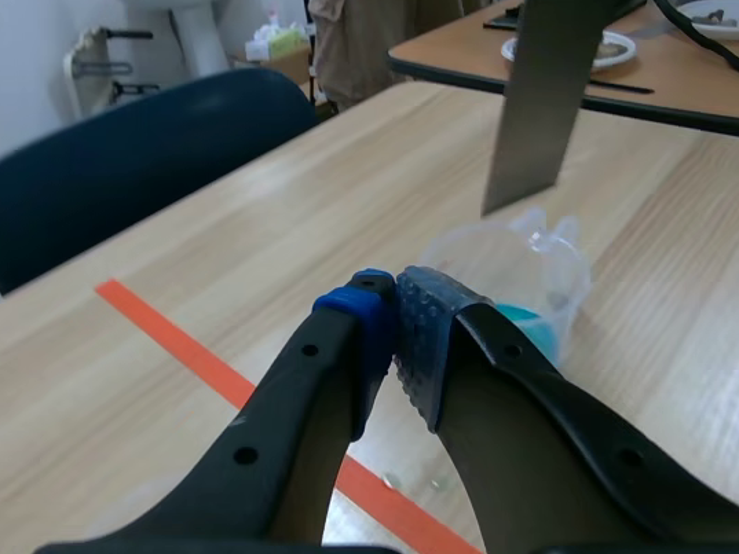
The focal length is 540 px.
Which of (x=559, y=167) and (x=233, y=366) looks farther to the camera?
(x=233, y=366)

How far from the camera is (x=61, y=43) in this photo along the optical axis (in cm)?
209.5

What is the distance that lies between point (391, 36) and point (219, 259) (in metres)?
0.826

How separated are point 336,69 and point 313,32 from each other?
1.134m

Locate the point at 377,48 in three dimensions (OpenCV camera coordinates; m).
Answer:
(0.017, -0.487, 1.144)

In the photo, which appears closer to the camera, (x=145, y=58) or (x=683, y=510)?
(x=683, y=510)

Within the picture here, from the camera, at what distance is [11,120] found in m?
1.921

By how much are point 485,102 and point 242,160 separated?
327mm

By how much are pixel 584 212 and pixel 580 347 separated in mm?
170

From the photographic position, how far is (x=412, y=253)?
1.551 ft

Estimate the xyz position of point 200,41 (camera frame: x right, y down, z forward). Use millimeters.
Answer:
(-754, -1050, 2360)

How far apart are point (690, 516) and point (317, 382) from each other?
0.130 ft

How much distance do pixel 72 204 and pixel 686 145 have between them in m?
0.658

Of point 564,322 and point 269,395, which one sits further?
point 564,322

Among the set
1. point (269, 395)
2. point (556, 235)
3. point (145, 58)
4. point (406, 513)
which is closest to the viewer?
point (269, 395)

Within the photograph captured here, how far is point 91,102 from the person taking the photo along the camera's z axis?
2047 millimetres

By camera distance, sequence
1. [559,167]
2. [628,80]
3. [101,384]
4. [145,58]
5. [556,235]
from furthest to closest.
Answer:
1. [145,58]
2. [628,80]
3. [101,384]
4. [556,235]
5. [559,167]

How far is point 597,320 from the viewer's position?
1.269 ft

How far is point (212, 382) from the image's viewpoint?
1.242ft

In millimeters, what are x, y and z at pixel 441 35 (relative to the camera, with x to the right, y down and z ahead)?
(127, -432, 958)

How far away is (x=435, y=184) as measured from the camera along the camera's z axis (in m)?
0.561

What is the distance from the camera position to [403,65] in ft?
2.862

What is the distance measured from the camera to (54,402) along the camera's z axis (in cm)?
38.1
